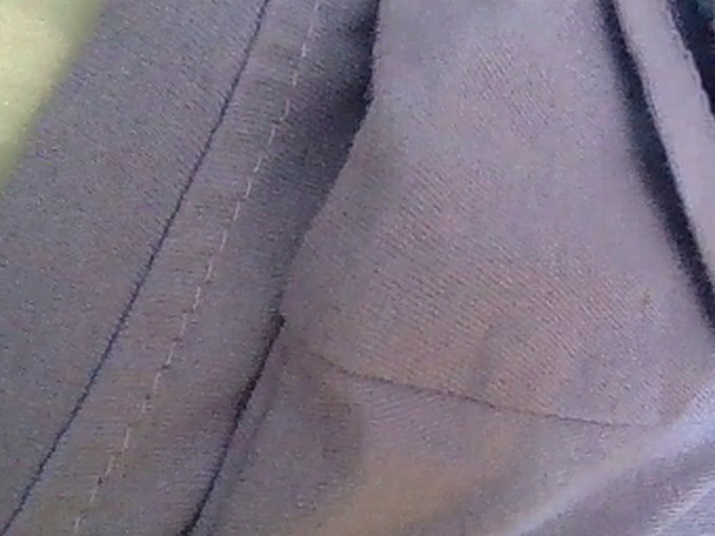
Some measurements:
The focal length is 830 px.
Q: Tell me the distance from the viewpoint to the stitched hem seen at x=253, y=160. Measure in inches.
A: It's roughly 3.5 in from the lens.
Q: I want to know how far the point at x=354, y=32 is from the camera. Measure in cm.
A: Its depth is about 9.5 cm.
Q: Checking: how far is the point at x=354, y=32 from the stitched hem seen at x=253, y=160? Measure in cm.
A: Best guess: 1.9 cm.
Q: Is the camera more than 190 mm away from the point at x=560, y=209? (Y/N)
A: N
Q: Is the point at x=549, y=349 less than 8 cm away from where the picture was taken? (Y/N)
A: N
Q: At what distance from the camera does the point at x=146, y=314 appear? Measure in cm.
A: Its depth is about 8.5 cm.
